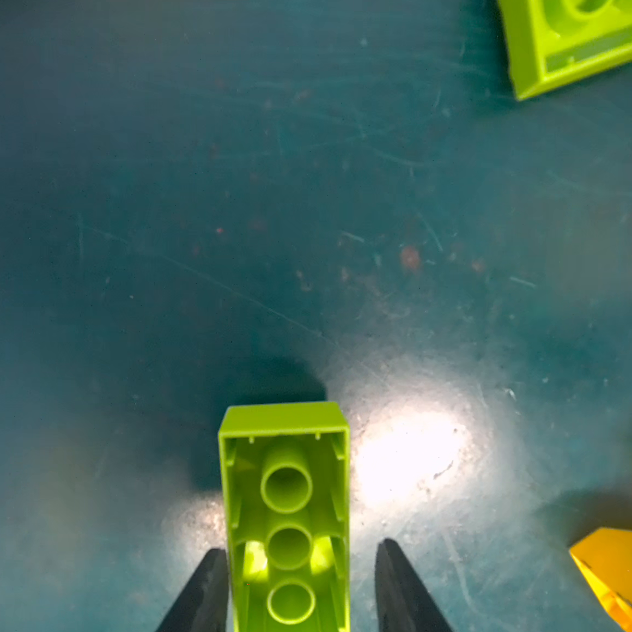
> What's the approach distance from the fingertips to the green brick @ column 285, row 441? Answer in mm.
13 mm
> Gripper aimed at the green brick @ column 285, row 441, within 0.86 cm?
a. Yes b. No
b
